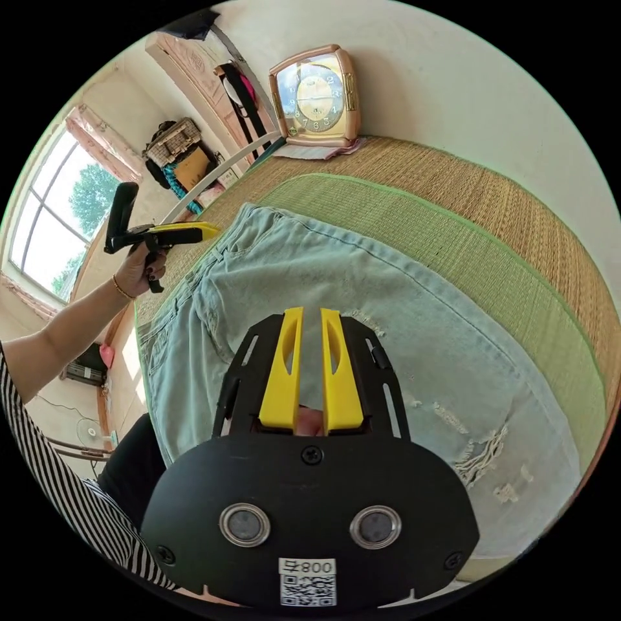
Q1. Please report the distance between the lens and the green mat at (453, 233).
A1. 18.6 cm

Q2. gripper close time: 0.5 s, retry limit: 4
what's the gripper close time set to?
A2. The gripper close time is 0.5 s.

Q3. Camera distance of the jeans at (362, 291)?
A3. 19.7 cm

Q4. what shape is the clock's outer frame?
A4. Roughly square, rounded corners

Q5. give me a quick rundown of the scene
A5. A pair of light, ripped jeans is spread out on a bed covered with woven mats, with a black and yellow gripper in front of it. A person in a striped top holds a second gripper on the left, near a window. A clock stands at the far end of the bed against the wall.

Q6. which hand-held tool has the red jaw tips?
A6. None, the jaw tips are yellow

